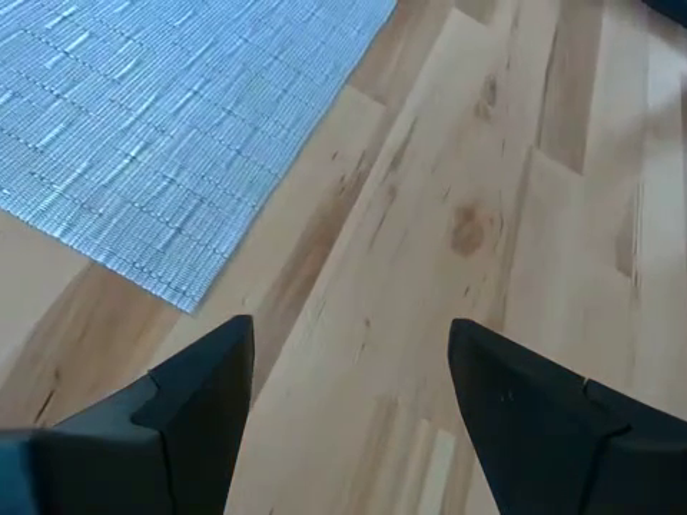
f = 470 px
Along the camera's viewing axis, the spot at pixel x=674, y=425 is 6.3 centimetres out.
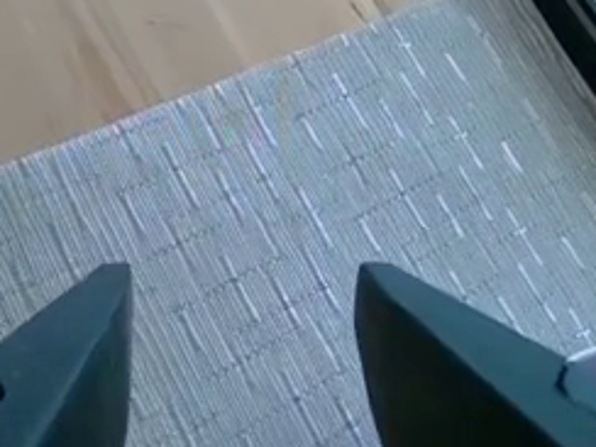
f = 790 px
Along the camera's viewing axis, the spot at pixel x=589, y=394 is 7.4 centimetres out.
